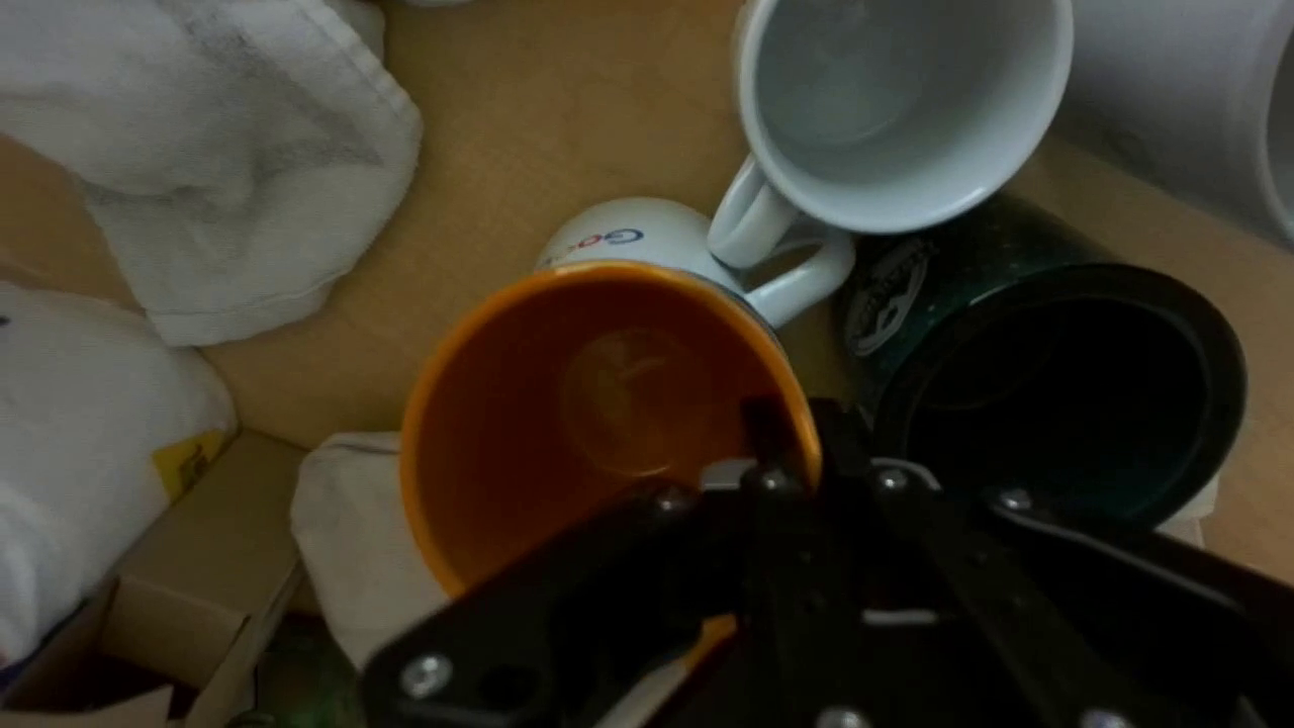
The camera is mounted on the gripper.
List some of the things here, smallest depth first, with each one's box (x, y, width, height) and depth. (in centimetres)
1. white mug: [1056, 0, 238, 244]; 15.7 cm
2. white mug: [535, 198, 320, 130]; 23.3 cm
3. white cloth: [0, 0, 422, 345]; 23.5 cm
4. cardboard box: [0, 433, 304, 295]; 24.7 cm
5. white mug: [709, 0, 365, 268]; 25.1 cm
6. white cloth: [0, 282, 237, 385]; 25.5 cm
7. dark green mug: [836, 195, 410, 330]; 28.3 cm
8. white cloth: [291, 433, 157, 234]; 30.3 cm

